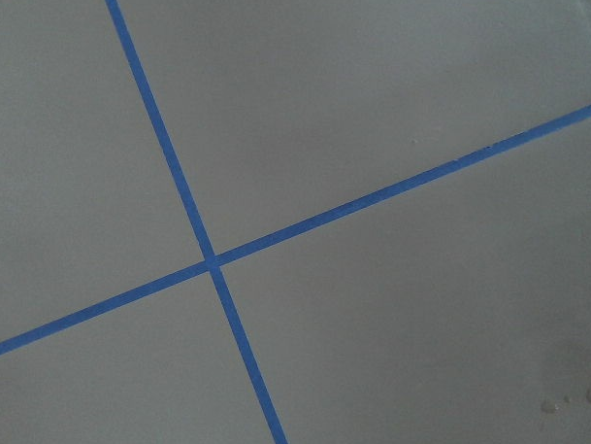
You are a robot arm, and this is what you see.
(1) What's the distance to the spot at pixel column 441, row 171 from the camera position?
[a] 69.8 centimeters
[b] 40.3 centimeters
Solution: [b]
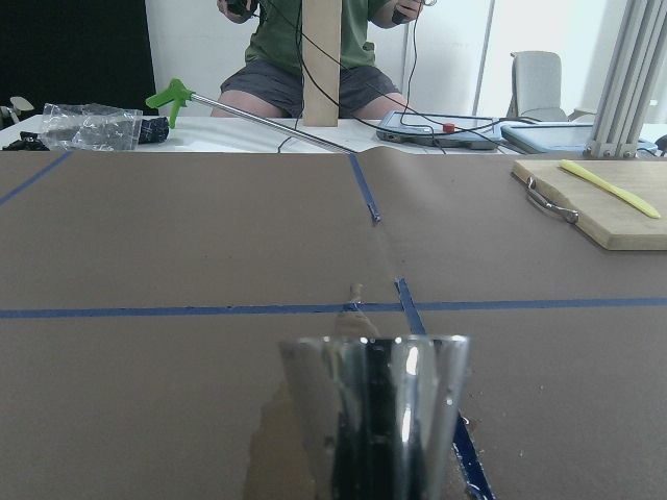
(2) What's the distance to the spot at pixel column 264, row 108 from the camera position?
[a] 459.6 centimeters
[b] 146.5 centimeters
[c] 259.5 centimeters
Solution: [b]
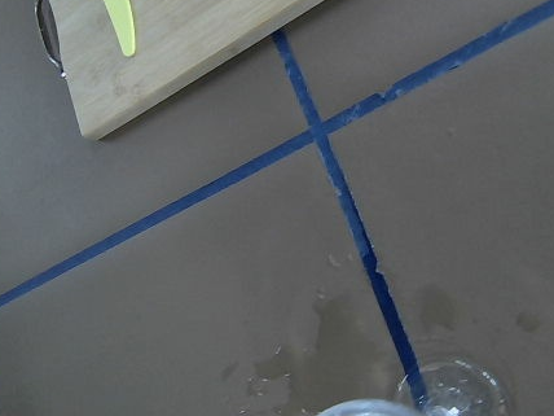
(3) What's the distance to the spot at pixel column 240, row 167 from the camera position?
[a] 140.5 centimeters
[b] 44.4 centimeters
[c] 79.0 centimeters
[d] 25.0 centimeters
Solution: [b]
